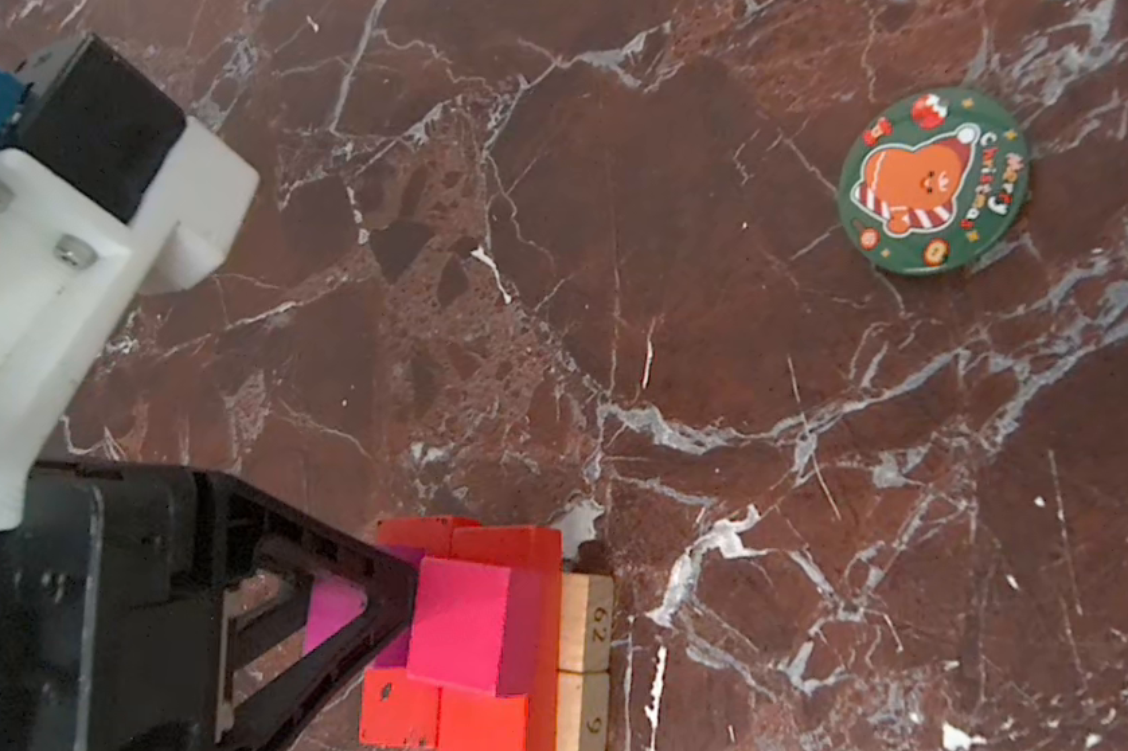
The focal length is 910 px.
Which is horizontally closer to the image's left edge, the round green badge or the pink-magenta cube at column 475, row 617?

The pink-magenta cube.

If every pixel's x is replaced by image width minus x, does the pink-magenta cube at column 475, row 617 then sit to the left or right of the round green badge?

Right.

Calling sorted(objects, key=lambda o: o.y) on pixel coordinates with y pointing down, which is last, the pink-magenta cube at column 475, row 617 or the round green badge?

The pink-magenta cube.

